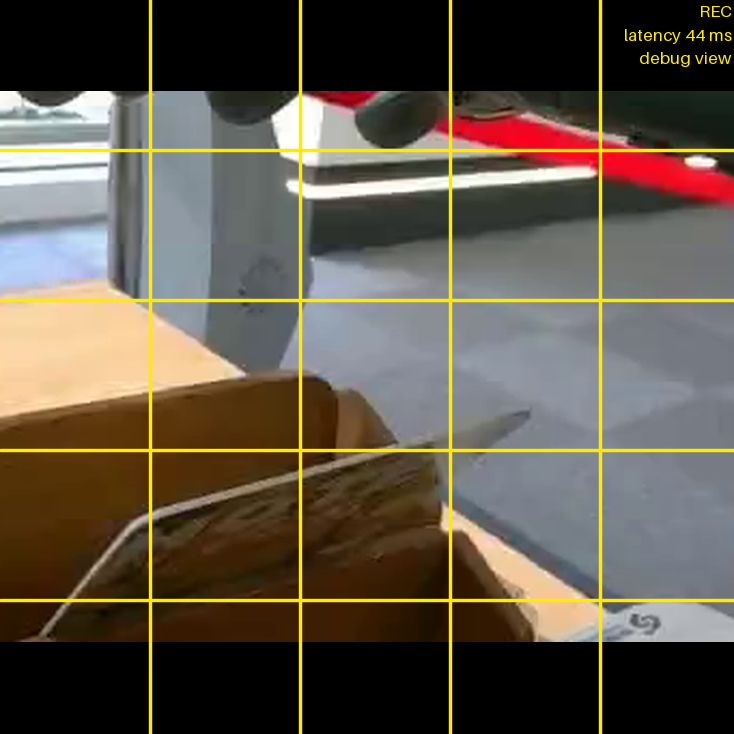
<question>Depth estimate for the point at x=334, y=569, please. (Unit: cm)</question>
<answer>The point at x=334, y=569 has a depth from the camera of 14.9 cm.</answer>
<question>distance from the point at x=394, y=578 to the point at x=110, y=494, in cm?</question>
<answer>The point at x=394, y=578 and the point at x=110, y=494 sit about 4.9 cm from each other.</answer>
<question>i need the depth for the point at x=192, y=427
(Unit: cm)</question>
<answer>Seen from the camera, the point at x=192, y=427 lies at a depth of 15.6 cm.</answer>
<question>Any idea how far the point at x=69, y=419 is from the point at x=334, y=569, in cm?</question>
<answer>A string stretched from the point at x=69, y=419 to the point at x=334, y=569 would measure 4.8 cm.</answer>
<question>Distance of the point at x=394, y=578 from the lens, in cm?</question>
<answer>The camera is separated from the point at x=394, y=578 by 15.9 cm.</answer>
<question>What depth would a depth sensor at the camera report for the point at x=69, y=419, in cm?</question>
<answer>The point at x=69, y=419 appears at a camera distance of 14.2 cm.</answer>
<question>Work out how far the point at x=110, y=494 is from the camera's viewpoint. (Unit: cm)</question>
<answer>The distance between the lens and the point at x=110, y=494 is 15.1 cm.</answer>
